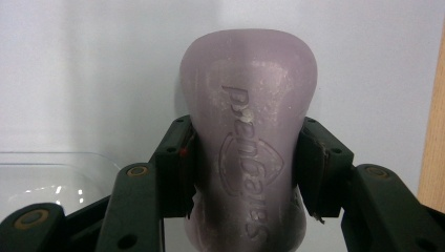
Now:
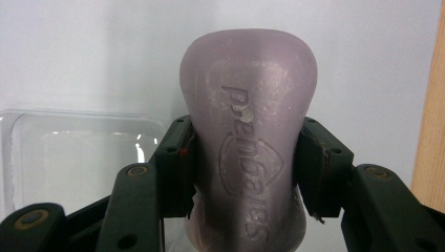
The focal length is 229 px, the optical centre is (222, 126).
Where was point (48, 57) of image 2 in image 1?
out of view
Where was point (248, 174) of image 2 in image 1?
moved
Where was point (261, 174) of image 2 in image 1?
moved
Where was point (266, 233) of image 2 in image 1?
moved
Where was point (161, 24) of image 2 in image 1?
[81, 33]
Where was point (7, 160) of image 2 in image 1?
out of view
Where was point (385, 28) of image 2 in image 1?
[376, 25]
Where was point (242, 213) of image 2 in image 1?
moved
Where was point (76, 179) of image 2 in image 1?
out of view
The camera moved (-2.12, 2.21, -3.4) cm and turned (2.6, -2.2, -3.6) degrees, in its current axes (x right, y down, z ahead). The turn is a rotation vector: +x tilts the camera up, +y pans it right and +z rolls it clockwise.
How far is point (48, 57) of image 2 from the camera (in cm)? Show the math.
In image 1: out of view, so can't triangulate
Depth by eye ~ 15.7 cm
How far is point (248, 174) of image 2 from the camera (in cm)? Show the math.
In image 1: it moved, so can't triangulate
Depth by eye ~ 6.8 cm
